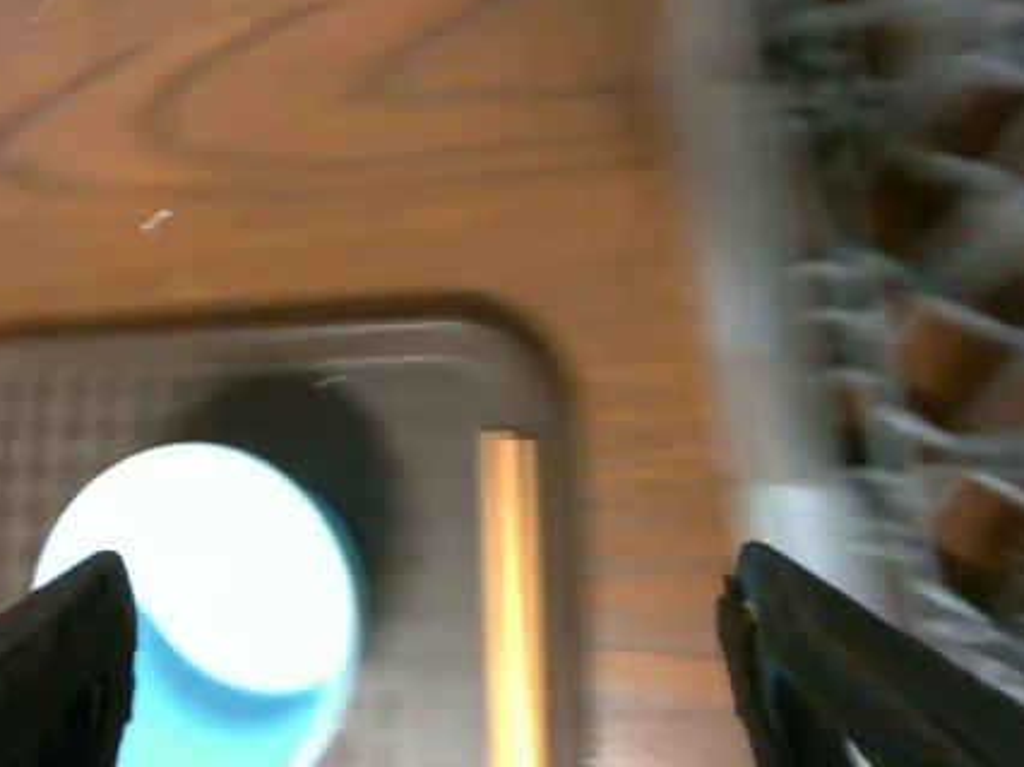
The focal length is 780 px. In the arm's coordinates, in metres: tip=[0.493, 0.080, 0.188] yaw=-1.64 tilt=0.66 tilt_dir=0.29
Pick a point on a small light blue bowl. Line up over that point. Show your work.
Small light blue bowl: pixel (234, 546)
Where the gripper would land: (558, 527)
Error right in the picture ~ -0.119 m
Error up in the picture ~ -0.009 m
Picture right, in the arm's axes = (cos(yaw), sin(yaw)) = (cos(-1.64), sin(-1.64)) = (-0.069, -0.998)
Picture up, in the arm's axes = (-sin(yaw), cos(yaw)) = (0.998, -0.069)
Move = error right * picture right + error up * picture up = -0.119 * (-0.069, -0.998) + (-0.009) * (0.998, -0.069) = (-0.001, 0.119) m
New position = tip + move = (0.493, 0.080) + (-0.001, 0.119) = (0.492, 0.199) m
Distance to move = sqrt((-0.001)**2 + 0.119**2) = 0.119 m
Lined up to begin with (within 0.02 m)? 0.119 >= 0.02, so no
